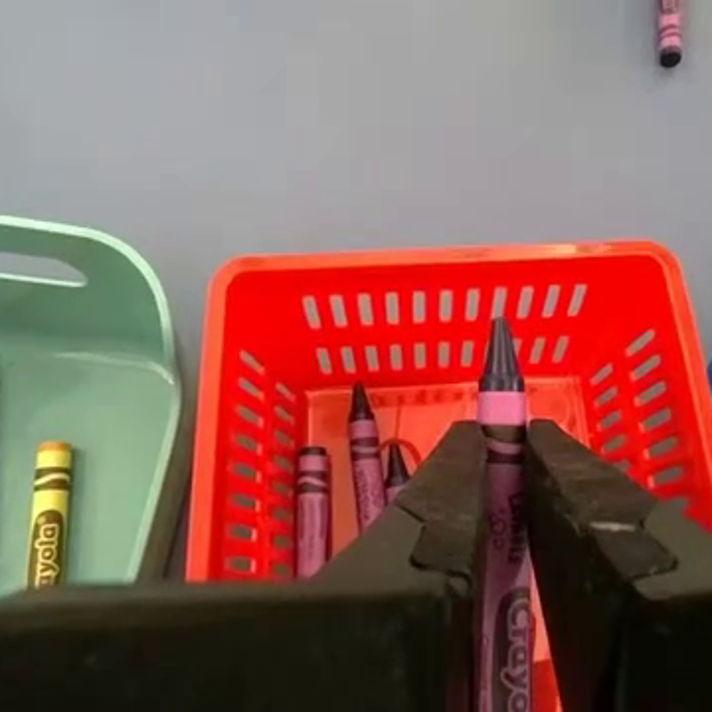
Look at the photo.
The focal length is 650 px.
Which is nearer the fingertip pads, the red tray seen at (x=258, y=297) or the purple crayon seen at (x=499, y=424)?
The purple crayon
